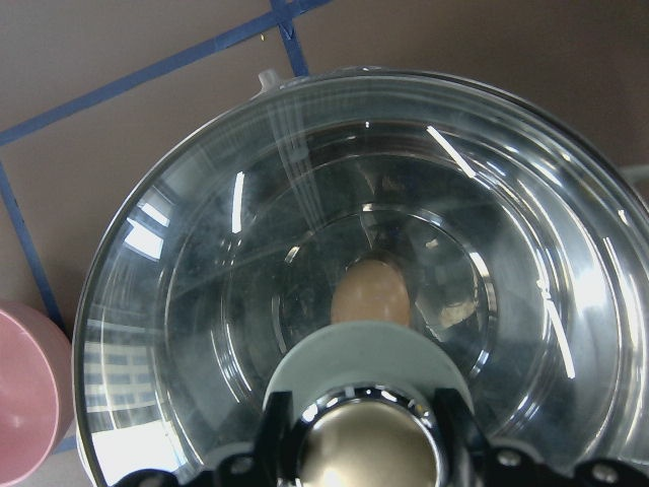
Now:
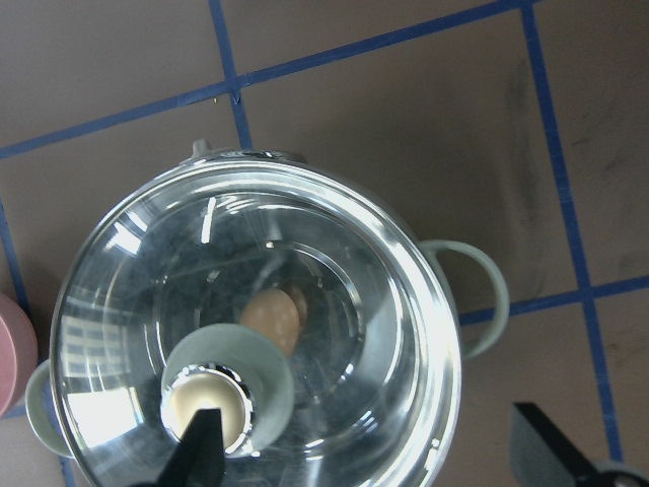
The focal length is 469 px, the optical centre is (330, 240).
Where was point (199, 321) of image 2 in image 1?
[278, 316]
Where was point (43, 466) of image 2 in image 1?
out of view
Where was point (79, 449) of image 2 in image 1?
out of view
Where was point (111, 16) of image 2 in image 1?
out of view
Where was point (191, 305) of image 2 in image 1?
[266, 297]
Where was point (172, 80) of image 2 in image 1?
[206, 19]
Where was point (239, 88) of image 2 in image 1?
[291, 18]
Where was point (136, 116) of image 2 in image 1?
[165, 70]
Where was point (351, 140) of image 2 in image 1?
[443, 66]
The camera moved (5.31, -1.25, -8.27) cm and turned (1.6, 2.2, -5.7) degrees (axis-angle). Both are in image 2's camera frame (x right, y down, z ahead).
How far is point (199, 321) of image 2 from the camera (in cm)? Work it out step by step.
Same point in image 1: (278, 316)
Lens distortion: small
Corrected for the turn = (278, 316) rotated by (-1.6, -2.2, 5.7) degrees = (251, 323)
Parallax in x = 251 − 199 = 52 px
Pixels from centre = 251 − 330 = -79 px
Depth = (focal length × move right − pixels from centre × move ahead) ÷ parallax = (469 × 5.31 − (-79) × (-8.27)) ÷ 52 = (2490.39 − 653.33) ÷ 52 = 1837.06 ÷ 52 = 35.3 cm
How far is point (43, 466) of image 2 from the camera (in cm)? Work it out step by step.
Same point in image 1: out of view, so can't triangulate
Depth by eye ≈ 43.9 cm
